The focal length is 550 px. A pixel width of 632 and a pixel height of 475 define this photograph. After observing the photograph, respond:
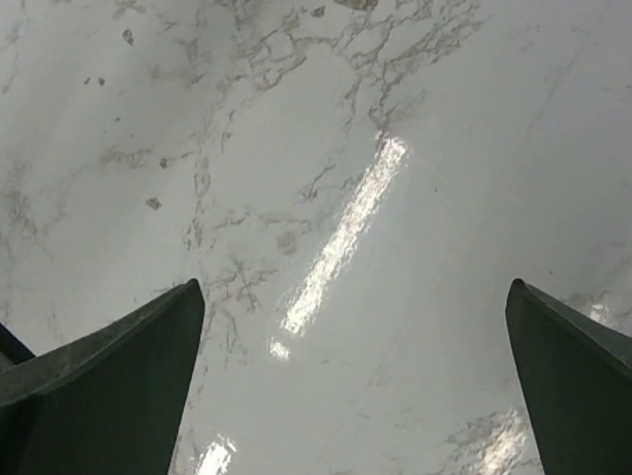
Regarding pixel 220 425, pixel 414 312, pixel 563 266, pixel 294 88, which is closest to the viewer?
pixel 563 266

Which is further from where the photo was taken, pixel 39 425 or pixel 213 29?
pixel 213 29

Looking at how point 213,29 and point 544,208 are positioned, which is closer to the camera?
point 544,208

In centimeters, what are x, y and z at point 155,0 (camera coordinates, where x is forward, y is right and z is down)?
(33.2, -9.7, -14.4)

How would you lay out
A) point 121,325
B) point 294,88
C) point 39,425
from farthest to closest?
1. point 294,88
2. point 121,325
3. point 39,425

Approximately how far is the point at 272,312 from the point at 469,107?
15.4 centimetres

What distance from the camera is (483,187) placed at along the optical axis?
0.860 feet

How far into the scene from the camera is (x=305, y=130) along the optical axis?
298 millimetres

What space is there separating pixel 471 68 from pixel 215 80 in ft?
0.482

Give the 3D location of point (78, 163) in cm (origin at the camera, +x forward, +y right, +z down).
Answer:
(36.1, -15.2, -4.8)

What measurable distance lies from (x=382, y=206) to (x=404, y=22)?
0.312ft

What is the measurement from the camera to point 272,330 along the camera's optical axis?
0.312 meters

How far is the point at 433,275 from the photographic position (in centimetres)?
27.4

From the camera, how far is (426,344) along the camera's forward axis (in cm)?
27.7

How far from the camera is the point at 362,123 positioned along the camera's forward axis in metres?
0.285

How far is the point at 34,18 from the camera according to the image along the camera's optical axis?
1.216ft

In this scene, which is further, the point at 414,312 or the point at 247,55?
the point at 247,55

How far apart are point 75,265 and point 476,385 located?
261 millimetres

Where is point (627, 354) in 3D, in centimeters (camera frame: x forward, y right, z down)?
(9.0, 5.4, 2.0)

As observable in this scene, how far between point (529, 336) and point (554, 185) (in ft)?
0.478

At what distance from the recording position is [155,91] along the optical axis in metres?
0.335

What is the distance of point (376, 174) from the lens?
0.929 feet
